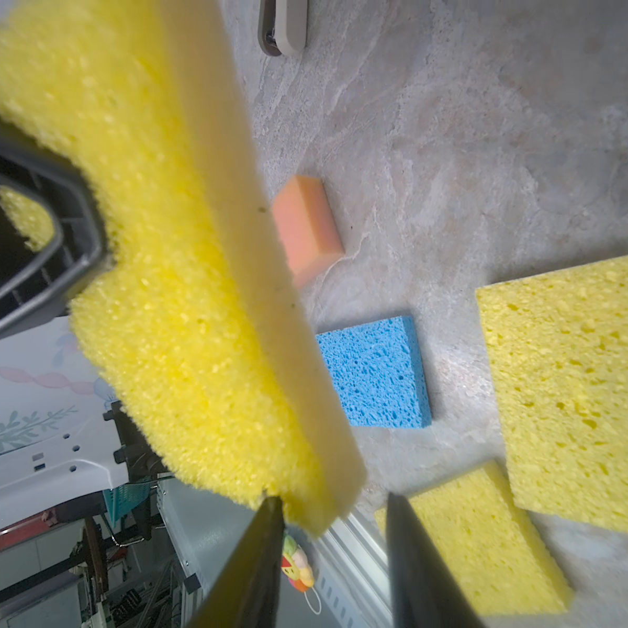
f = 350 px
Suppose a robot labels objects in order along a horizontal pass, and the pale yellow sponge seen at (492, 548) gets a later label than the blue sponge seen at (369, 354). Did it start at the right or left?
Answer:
left
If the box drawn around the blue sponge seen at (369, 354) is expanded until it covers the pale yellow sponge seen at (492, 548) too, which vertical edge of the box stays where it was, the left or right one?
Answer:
left
